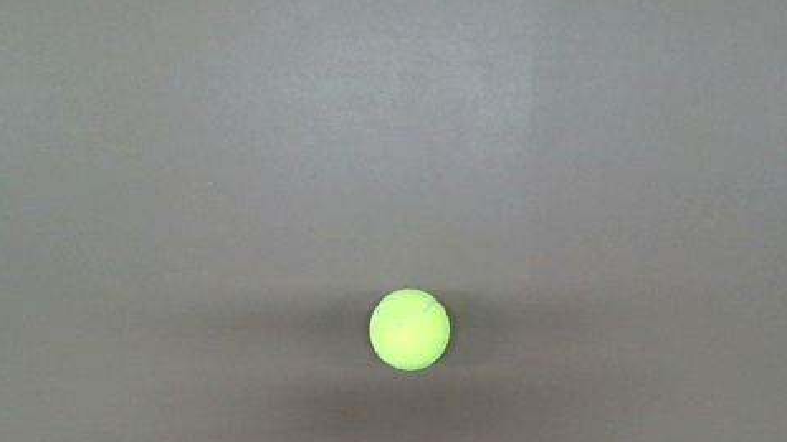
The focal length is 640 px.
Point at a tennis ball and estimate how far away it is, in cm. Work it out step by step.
Pixel: (410, 331)
Edge pixels: (381, 301), (438, 359)
Size in the image = sqrt((438 - 381)^2 + (359 - 301)^2) = 81 px
Actual size: about 6.3 cm
Distance = focal length * actual size / size in the image = 640 * 6.3 / 81 = 49.8 cm
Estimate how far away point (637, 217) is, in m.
0.525
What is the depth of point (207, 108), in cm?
51.9
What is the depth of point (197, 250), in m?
0.540
